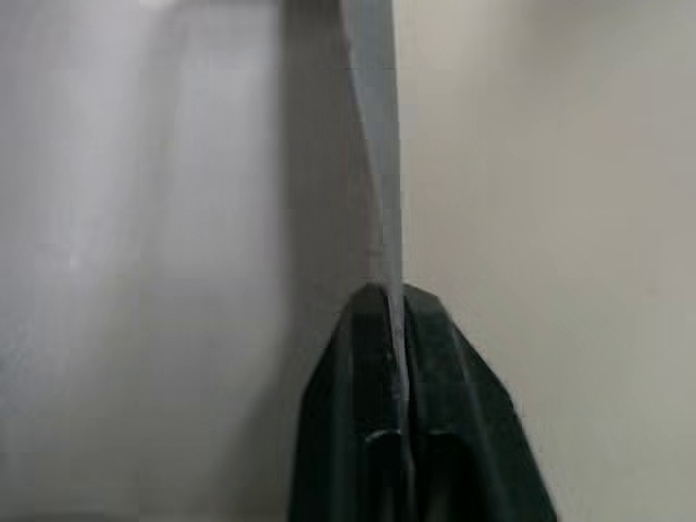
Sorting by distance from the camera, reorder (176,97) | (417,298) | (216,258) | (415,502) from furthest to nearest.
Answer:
1. (176,97)
2. (216,258)
3. (417,298)
4. (415,502)

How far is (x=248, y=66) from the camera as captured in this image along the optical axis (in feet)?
0.484

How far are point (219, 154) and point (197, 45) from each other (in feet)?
0.152

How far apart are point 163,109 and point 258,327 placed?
0.088 m

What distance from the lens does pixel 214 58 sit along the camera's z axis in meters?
0.149

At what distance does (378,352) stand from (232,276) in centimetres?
6.1

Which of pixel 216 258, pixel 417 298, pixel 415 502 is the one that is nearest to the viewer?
pixel 415 502

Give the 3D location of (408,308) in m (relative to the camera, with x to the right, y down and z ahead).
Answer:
(0.011, 0.009, 0.079)

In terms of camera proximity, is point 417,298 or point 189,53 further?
point 189,53

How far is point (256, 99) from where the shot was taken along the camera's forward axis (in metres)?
0.142

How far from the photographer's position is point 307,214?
122 mm

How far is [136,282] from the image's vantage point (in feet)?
0.382

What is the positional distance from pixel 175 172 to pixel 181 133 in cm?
1.5

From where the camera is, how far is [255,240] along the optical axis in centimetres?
12.1

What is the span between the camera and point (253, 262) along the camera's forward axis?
117 mm

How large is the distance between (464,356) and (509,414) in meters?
0.011

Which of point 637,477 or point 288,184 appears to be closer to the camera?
point 637,477

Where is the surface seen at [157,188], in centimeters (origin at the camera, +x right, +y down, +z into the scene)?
(-6.1, -2.3, 13.2)

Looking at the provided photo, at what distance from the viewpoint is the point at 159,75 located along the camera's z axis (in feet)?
0.485

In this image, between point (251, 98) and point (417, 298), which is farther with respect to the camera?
point (251, 98)

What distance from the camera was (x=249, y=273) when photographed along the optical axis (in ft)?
0.380

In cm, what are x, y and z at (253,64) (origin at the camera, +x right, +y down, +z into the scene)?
(-3.4, -6.9, 14.8)
